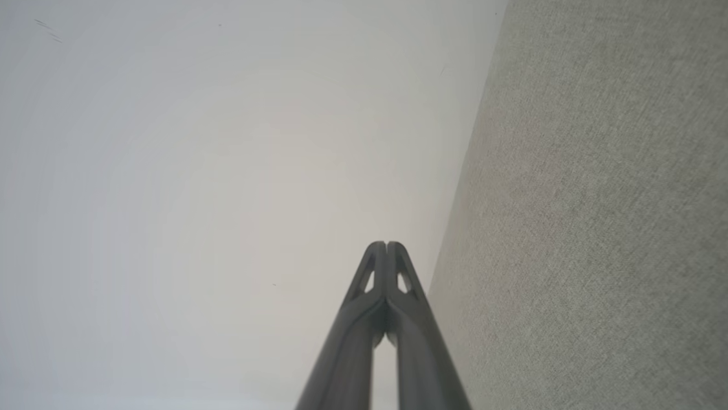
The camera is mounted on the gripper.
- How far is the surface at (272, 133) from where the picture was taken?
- 524 millimetres
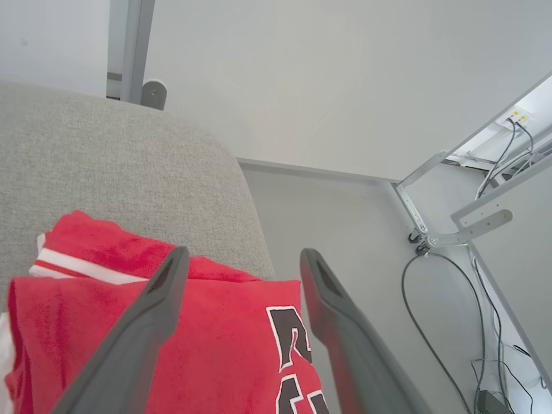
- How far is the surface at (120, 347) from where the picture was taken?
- 66 millimetres
